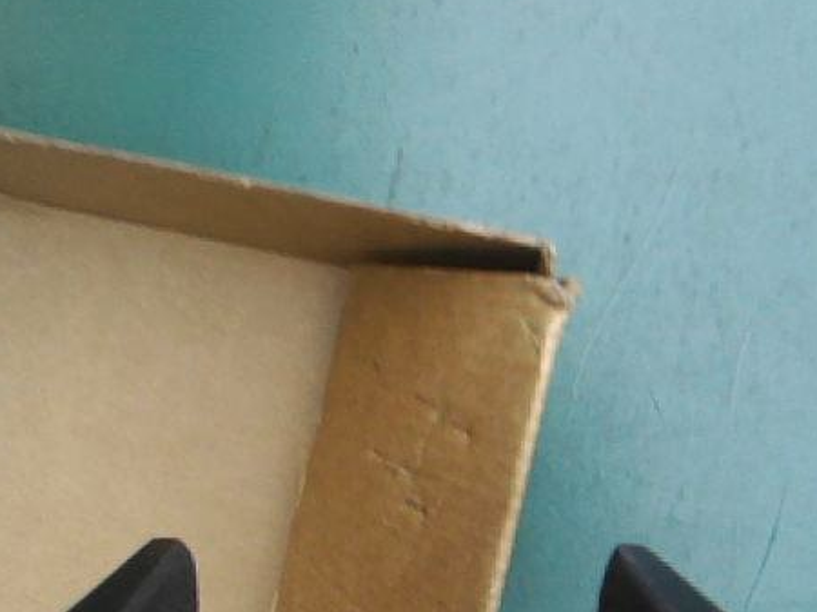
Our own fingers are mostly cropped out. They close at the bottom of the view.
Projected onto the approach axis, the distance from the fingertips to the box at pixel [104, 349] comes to 18 centimetres.
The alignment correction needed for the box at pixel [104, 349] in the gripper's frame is 10 centimetres to the left and 3 centimetres down.
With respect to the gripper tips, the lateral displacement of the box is 10 centimetres to the left.
